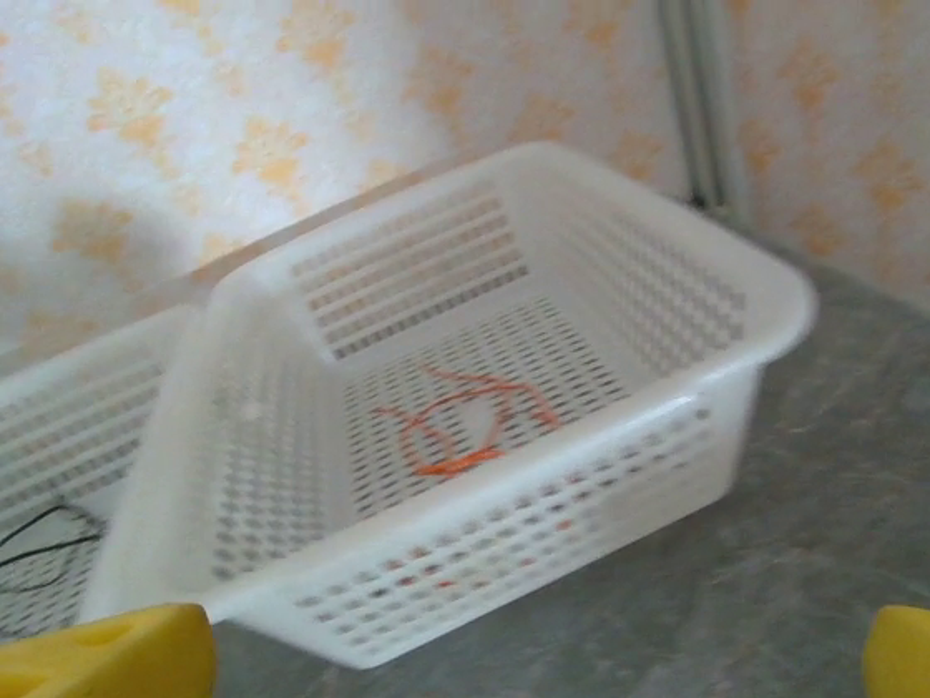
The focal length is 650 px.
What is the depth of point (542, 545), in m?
0.260
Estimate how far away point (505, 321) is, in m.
0.490
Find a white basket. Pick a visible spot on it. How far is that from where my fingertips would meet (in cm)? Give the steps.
Where the fingertips would meet: at (540, 637), depth ≈ 9.3 cm
White basket: at (499, 540), depth ≈ 24.3 cm
Forward = object depth - fingertip depth = 24.3 - 9.3 = 15.0 cm
Right of the fingertips ≈ -1.5 cm
Down from the fingertips ≈ 2.0 cm
Straight-line distance = √(forward² + right² + down²) = √(15.0² + (-1.5)² + 2.0²) = 15.2 cm
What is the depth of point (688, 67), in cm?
54.5
